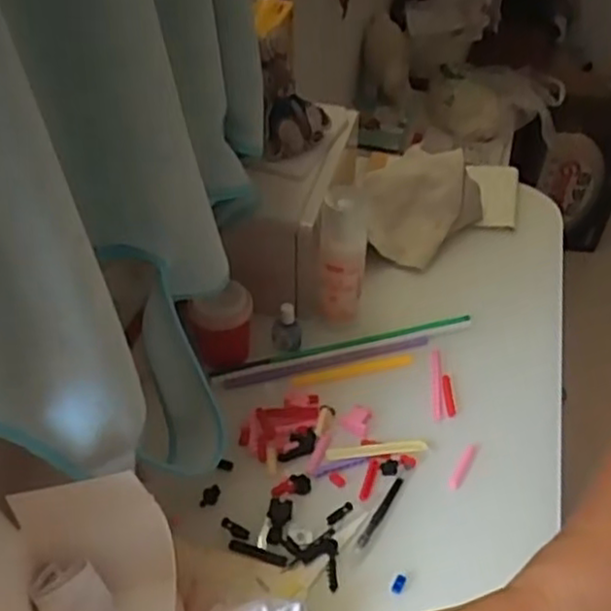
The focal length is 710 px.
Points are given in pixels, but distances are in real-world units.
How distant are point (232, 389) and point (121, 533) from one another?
0.757ft

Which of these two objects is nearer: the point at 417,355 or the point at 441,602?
the point at 441,602

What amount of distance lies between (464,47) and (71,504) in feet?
5.626

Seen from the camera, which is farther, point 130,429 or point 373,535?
point 373,535

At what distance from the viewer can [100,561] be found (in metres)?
0.486

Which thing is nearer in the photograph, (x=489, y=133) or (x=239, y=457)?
(x=239, y=457)

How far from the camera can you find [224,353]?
69.5 centimetres

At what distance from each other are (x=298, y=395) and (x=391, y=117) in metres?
1.094

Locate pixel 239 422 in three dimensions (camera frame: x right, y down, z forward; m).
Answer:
(-0.064, 0.114, 0.684)

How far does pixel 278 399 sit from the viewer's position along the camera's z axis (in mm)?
695

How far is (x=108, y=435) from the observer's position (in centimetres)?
45.3

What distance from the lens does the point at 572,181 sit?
6.746 feet

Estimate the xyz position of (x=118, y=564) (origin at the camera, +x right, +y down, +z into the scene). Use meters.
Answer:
(-0.133, 0.185, 0.495)

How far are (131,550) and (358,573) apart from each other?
177 mm

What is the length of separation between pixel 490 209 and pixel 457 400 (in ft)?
1.027

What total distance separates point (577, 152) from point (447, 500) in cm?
167.0

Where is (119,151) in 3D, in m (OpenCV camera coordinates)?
(-0.106, -0.087, 0.424)

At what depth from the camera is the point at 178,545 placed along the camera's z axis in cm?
55.1

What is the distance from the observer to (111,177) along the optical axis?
0.436 meters

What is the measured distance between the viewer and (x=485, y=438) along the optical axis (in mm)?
642

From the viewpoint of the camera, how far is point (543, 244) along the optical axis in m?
0.868

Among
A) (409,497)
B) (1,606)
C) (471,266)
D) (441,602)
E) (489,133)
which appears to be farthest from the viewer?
(489,133)

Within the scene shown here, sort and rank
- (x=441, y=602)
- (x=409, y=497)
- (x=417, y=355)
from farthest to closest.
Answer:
(x=417, y=355) → (x=409, y=497) → (x=441, y=602)
